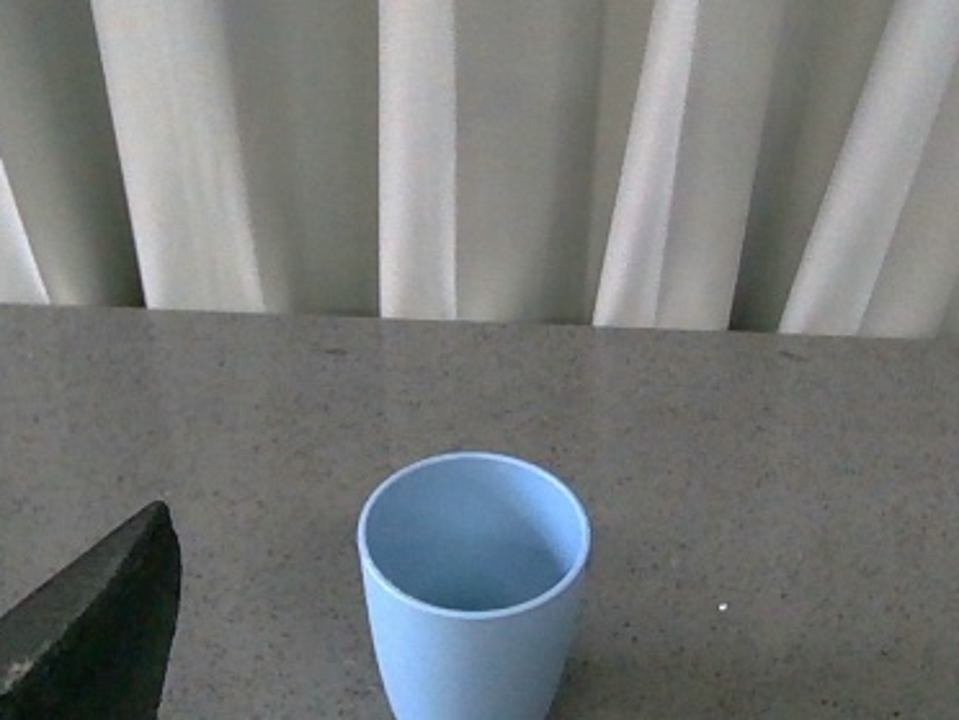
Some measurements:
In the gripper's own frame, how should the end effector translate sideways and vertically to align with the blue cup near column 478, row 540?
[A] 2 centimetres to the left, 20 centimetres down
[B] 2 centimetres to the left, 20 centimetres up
[A]
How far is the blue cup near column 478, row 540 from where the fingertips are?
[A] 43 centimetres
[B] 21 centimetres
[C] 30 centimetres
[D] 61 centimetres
[C]
